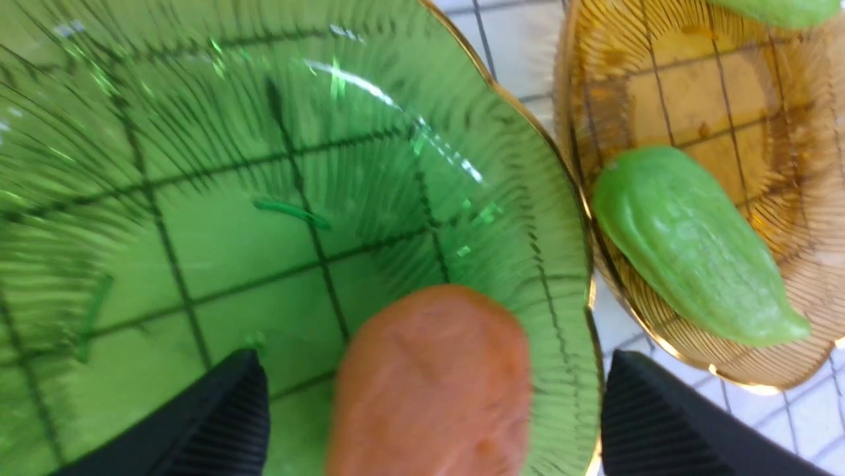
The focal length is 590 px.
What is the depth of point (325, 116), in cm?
21.4
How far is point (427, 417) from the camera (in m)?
0.170
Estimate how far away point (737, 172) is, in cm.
32.8
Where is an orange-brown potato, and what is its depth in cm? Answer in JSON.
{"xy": [429, 390], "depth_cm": 17.2}
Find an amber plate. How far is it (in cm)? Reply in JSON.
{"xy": [693, 86], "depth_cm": 31.3}
